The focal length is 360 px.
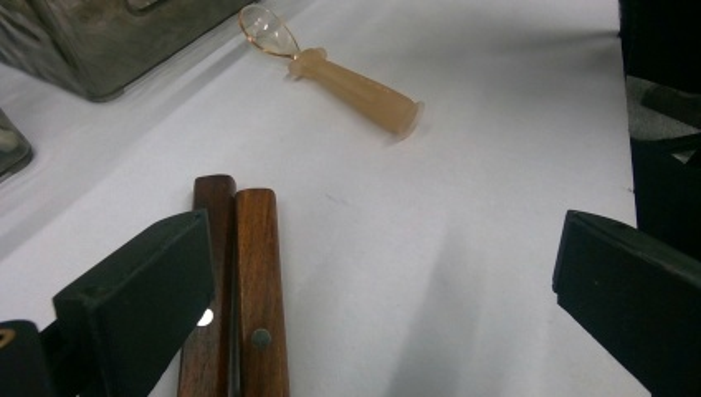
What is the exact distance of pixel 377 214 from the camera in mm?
158

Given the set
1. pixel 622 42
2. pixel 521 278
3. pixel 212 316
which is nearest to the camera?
pixel 212 316

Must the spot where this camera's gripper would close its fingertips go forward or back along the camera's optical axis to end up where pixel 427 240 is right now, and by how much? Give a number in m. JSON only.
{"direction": "forward", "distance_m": 0.038}

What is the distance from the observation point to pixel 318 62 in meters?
0.204

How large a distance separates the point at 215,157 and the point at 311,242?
0.064 metres

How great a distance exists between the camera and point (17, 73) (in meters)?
0.190

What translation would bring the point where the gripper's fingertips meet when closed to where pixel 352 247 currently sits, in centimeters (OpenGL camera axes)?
(-0.9, -1.2, -3.3)

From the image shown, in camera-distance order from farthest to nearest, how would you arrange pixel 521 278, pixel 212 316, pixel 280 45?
1. pixel 280 45
2. pixel 521 278
3. pixel 212 316

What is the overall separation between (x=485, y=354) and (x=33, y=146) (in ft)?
0.690

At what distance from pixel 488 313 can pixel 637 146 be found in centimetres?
26.6

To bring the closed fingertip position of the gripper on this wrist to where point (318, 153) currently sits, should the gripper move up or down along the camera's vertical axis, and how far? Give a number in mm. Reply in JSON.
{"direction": "up", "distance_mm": 30}

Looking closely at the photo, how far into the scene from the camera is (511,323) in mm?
134

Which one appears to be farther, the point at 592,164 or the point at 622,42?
the point at 622,42

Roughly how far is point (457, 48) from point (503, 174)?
113 mm

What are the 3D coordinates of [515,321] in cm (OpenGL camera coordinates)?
(6.2, -4.6, -13.4)

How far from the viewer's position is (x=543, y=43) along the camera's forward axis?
261mm

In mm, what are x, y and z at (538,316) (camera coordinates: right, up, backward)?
(71, -45, -136)

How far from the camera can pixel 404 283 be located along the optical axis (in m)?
0.139

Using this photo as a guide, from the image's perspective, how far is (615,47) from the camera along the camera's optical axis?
26.9 centimetres

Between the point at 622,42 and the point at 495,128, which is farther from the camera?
the point at 622,42

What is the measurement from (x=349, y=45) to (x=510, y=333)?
0.193 metres

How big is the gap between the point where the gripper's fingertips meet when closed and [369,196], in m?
0.051

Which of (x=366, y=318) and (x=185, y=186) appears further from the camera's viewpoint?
(x=185, y=186)

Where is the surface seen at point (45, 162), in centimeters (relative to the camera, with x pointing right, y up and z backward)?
(-13.5, 1.6, -15.7)

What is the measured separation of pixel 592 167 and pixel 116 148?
23.8 cm

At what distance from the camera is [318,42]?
0.772 feet

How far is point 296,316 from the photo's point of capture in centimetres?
12.8
